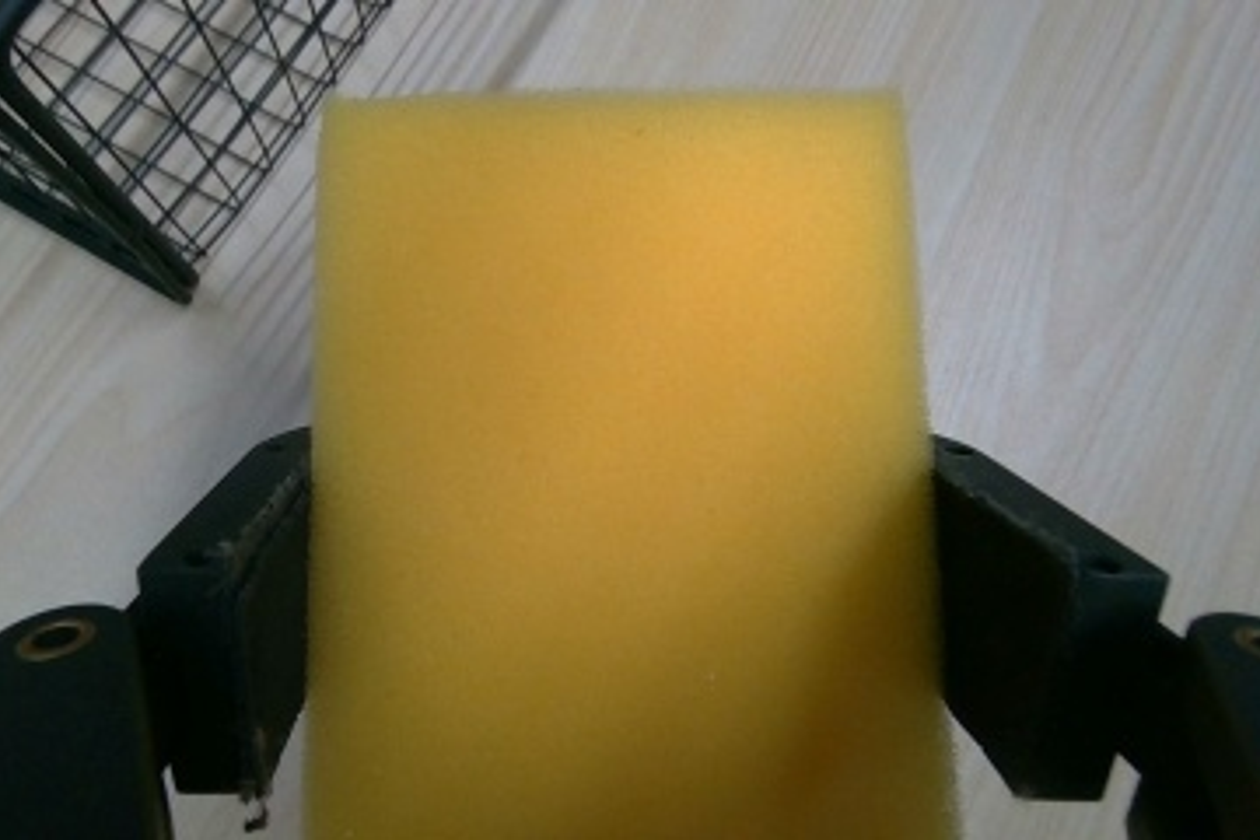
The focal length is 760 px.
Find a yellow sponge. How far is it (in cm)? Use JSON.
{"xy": [621, 474], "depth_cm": 8.1}
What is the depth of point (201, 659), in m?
0.066
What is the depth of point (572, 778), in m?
0.079
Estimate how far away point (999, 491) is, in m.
0.079
